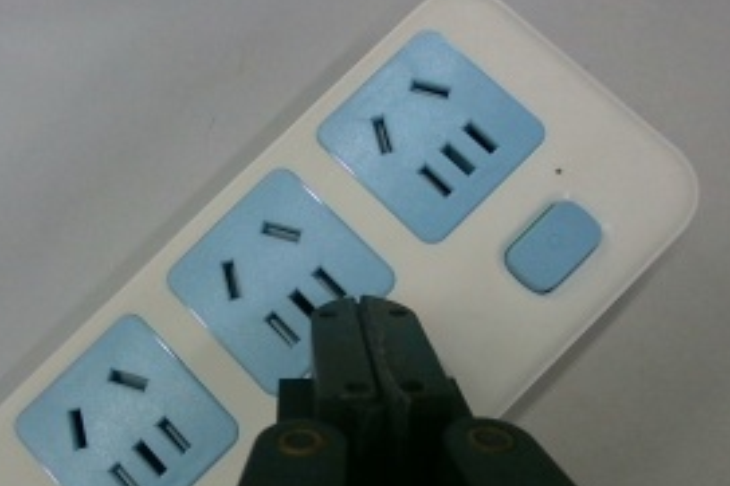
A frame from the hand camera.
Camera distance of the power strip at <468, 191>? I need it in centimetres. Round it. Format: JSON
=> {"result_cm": 12}
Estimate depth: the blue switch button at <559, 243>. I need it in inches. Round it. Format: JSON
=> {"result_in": 4}
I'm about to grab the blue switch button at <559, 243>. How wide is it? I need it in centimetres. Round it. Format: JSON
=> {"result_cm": 1}
